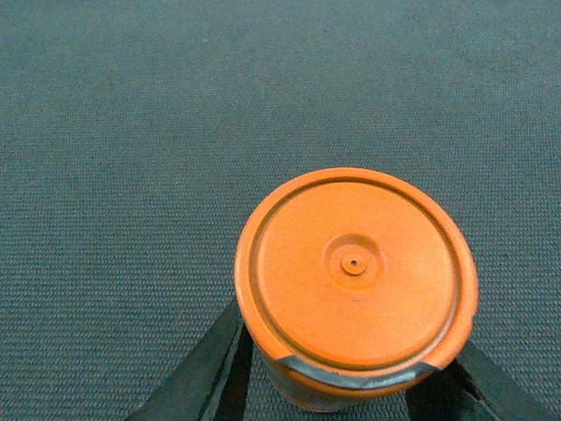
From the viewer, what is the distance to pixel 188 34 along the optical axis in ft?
0.872

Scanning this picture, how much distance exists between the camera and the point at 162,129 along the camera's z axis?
0.671ft

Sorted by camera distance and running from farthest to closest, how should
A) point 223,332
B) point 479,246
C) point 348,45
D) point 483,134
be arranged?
point 348,45 → point 483,134 → point 479,246 → point 223,332

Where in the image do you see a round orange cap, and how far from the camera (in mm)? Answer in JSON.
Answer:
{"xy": [356, 281], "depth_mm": 66}

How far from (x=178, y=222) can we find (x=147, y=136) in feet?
0.219

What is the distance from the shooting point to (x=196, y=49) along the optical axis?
25.3 cm

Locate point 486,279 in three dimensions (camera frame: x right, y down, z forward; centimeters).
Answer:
(8.4, 2.6, 14.8)

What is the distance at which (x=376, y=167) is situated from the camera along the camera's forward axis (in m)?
0.184

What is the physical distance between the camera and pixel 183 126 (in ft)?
0.674

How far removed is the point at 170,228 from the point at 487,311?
141 millimetres

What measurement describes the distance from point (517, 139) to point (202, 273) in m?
0.182

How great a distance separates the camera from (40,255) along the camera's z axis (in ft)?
0.525

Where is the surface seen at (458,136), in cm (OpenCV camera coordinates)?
(9.6, -4.6, 19.6)

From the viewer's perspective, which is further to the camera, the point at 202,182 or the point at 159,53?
the point at 159,53

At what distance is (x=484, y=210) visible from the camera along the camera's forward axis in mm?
167

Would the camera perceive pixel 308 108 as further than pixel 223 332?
Yes

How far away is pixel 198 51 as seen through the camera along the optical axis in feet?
0.828

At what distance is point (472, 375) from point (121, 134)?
0.205 m
